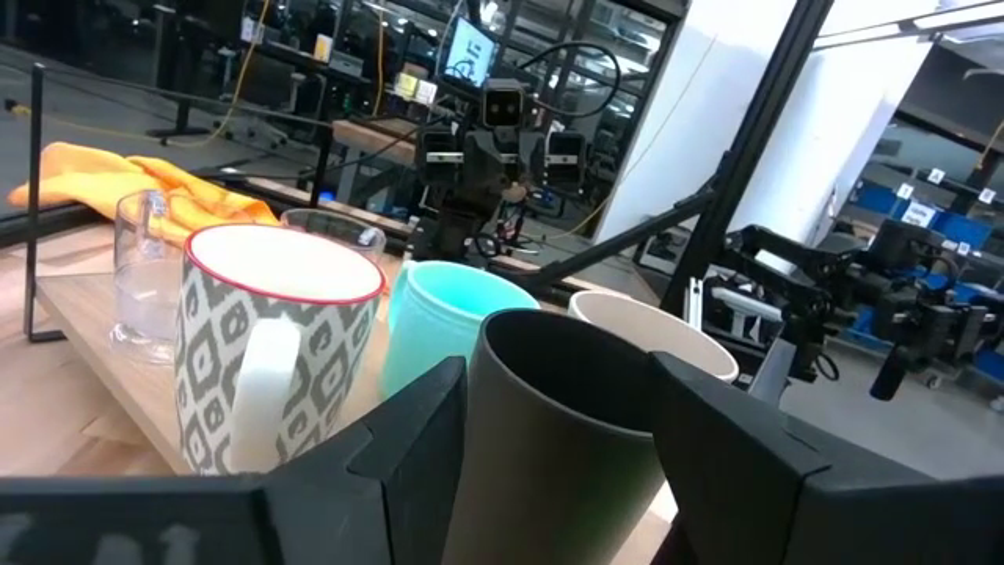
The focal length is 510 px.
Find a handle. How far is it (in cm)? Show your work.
Position in the image: (267, 371)
Edge pixels: (236, 391), (285, 400)
Size in the image = sqrt((285 - 236)**2 + (400 - 391)**2) = 50 px
Physical size ~ 1.7 cm
Distance = focal length * physical size / size in the image = 510 * 1.7 / 50 = 17.3 cm
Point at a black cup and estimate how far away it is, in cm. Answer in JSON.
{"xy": [562, 477], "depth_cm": 14.2}
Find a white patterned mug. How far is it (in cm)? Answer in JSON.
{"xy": [276, 316], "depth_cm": 19.2}
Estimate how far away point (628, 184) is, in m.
4.318
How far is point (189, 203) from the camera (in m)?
0.612
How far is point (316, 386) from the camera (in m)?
0.214
